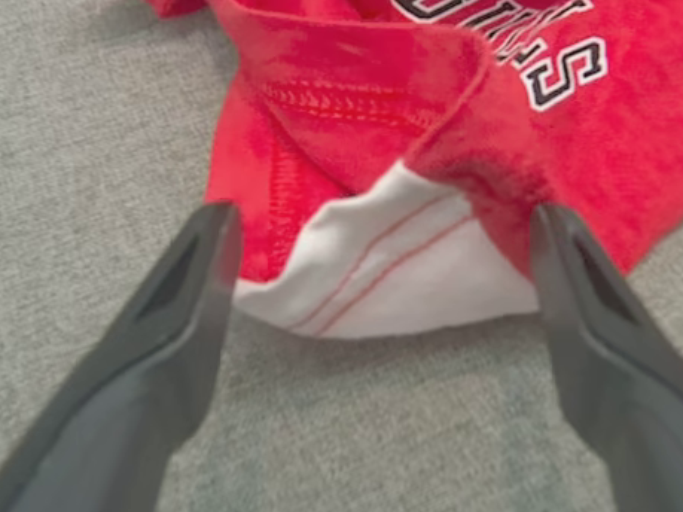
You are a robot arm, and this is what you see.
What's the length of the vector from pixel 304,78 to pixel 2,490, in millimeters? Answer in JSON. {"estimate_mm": 87}
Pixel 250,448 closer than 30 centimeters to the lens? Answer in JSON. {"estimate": true}
